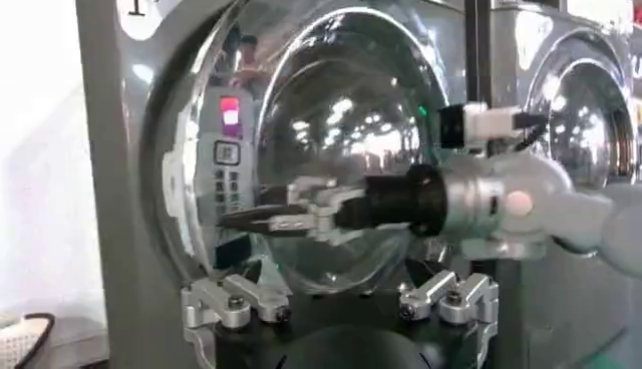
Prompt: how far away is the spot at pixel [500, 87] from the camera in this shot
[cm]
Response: 68.5 cm.

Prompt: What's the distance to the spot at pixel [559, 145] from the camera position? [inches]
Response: 34.9 in.

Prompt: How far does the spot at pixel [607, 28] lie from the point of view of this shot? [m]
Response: 0.891 m.

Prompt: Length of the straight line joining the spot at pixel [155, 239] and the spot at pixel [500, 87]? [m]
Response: 0.696 m.

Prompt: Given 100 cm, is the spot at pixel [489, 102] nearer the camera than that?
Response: Yes.

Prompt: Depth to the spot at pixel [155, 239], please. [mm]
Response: 410 mm.

